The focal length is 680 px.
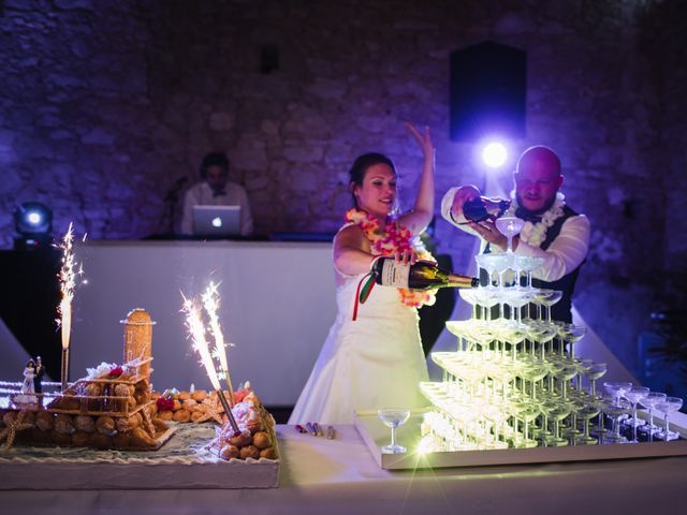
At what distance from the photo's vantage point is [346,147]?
254 inches

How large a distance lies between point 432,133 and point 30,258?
374 centimetres

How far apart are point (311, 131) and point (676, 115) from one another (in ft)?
11.4

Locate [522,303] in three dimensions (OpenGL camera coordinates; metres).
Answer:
(0.45, -0.12, -1.74)

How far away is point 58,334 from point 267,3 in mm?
3805

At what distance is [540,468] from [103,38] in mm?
5978

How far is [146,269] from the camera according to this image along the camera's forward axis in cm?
396

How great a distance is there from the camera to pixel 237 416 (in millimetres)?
1607

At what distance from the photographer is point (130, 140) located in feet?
20.6

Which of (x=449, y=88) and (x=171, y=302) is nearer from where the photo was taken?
(x=171, y=302)

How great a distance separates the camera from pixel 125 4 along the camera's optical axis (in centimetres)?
630

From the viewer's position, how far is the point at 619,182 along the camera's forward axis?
21.9 feet

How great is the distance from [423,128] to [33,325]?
3876mm

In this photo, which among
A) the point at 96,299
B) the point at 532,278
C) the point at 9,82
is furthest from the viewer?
the point at 9,82

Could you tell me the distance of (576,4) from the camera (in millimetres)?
6637

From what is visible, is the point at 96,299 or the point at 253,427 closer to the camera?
the point at 253,427

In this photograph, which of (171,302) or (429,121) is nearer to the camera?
(171,302)

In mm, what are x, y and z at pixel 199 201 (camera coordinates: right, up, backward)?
(-1263, 493, -5980)

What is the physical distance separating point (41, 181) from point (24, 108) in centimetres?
68

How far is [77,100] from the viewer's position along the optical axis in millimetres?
6250

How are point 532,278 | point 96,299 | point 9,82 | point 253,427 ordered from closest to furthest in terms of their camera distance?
point 253,427, point 532,278, point 96,299, point 9,82

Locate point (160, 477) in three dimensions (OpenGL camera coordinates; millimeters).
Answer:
(-374, -451, -1397)

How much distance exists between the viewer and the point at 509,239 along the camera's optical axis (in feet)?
6.40
